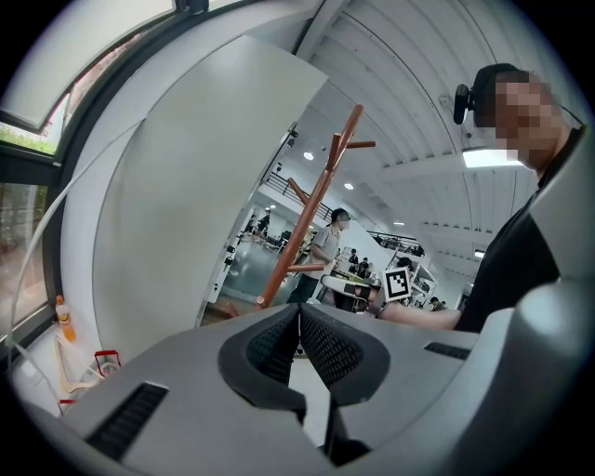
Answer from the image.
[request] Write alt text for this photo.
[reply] A fisheye view from a gripper shows a bright indoor space with a wooden rack and a person at the right whose face is blurred.
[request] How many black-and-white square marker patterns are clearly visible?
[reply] There is one clearly visible black-and-white square marker.
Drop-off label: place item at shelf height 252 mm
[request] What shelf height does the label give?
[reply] The label gives a shelf height of 252 mm.
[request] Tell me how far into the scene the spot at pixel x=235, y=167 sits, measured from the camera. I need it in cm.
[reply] Approximately 34.1 centimetres.
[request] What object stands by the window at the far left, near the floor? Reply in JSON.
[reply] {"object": "orange bottle"}
